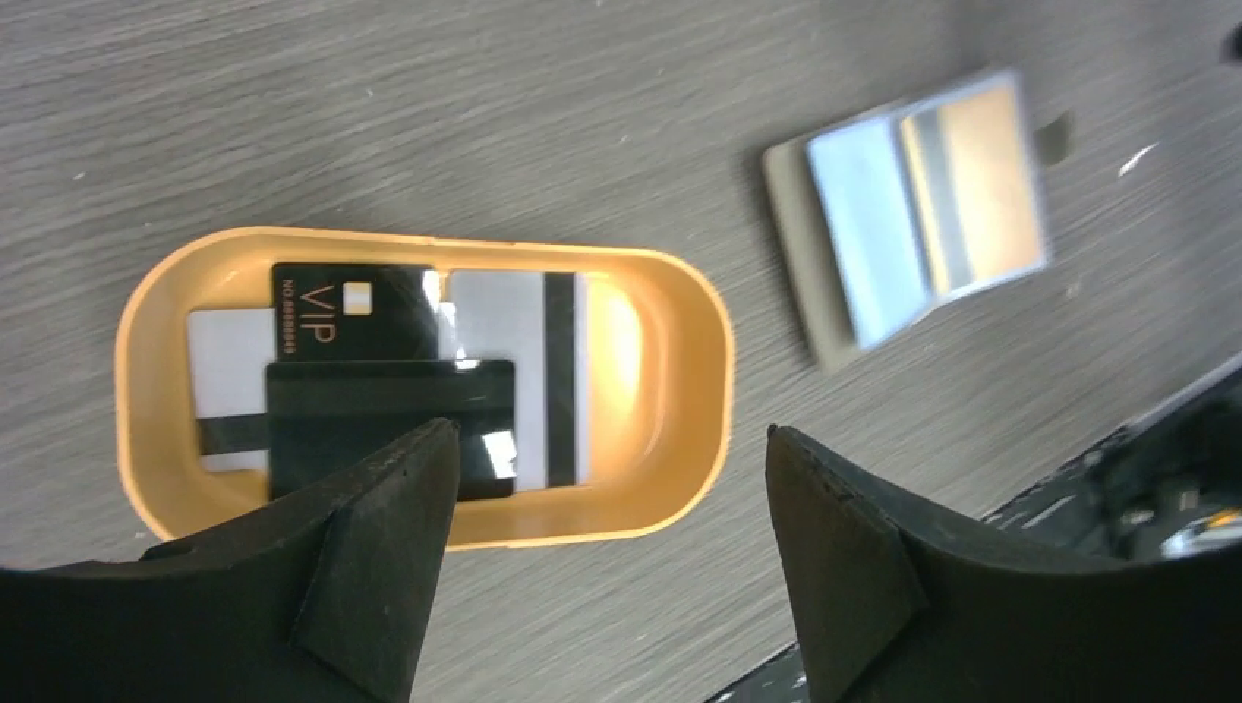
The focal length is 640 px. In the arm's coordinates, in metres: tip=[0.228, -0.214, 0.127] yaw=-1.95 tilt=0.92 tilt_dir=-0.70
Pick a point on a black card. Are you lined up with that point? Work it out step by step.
Black card: pixel (355, 314)
Spot straight below the gripper: (513, 396)
Offset right in the image: about -0.057 m
Offset up in the image: about 0.031 m
Image right, in the arm's axes = (cos(yaw), sin(yaw)) = (cos(-1.95), sin(-1.95)) = (-0.370, -0.929)
Image up, in the arm's axes = (-sin(yaw), cos(yaw)) = (0.929, -0.370)
Move = offset right * image right + offset up * image up = -0.057 * (-0.370, -0.929) + 0.031 * (0.929, -0.370) = (0.050, 0.041) m
New position = tip + move = (0.228, -0.214) + (0.050, 0.041) = (0.278, -0.173) m
Length of the move = sqrt(0.050^2 + 0.041^2) = 0.065 m
Lined up (within 0.02 m)? 0.065 >= 0.02, so no
